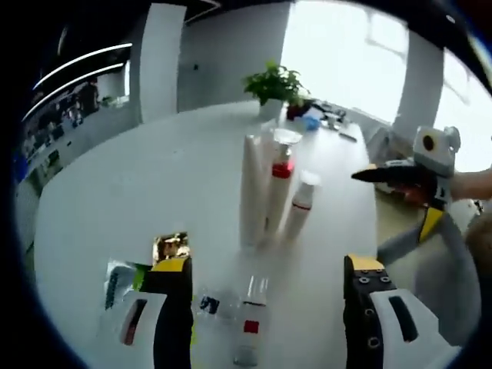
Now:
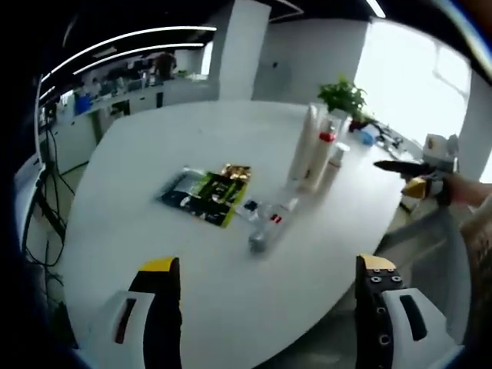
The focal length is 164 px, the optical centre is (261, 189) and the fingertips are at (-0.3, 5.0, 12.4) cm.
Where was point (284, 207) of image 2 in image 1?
[255, 303]
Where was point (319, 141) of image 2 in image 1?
[273, 180]
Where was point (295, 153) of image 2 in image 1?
[242, 206]
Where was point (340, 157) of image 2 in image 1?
[308, 194]
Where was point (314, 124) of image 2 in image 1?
[259, 162]
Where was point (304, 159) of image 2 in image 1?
[257, 213]
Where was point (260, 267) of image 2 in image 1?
out of view
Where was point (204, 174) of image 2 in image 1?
[133, 267]
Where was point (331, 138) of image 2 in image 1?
[289, 170]
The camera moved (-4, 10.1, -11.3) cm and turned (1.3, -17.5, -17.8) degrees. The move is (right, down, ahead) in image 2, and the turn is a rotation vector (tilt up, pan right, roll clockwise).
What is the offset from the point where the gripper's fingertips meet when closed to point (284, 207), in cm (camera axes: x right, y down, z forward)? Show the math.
Same point in image 1: (255, 303)
Lens distortion: too large to triangulate
Depth by eye: about 26.4 cm
Right of the camera = (x - centre x) * depth / focal length = (284 - 261) * 26.4 / 164 = 3.7 cm
Down from the camera = (y - centre y) * depth / focal length = (207 - 189) * 26.4 / 164 = 2.9 cm
Offset = (right, down, depth) - fingertips = (3.7, 2.9, 26.4) - (-0.3, 5.0, 12.4) = (4.0, -2.1, 14.0) cm
Between the fingers? no
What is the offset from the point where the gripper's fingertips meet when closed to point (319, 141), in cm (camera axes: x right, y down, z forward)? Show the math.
Same point in image 1: (273, 180)
Lens distortion: too large to triangulate
Depth by eye: about 29.9 cm
Right of the camera: about 11.4 cm
Down from the camera: about -9.5 cm
Offset = (right, down, depth) - fingertips = (11.4, -9.5, 29.9) - (-0.3, 5.0, 12.4) = (11.7, -14.5, 17.5) cm
Between the fingers? no
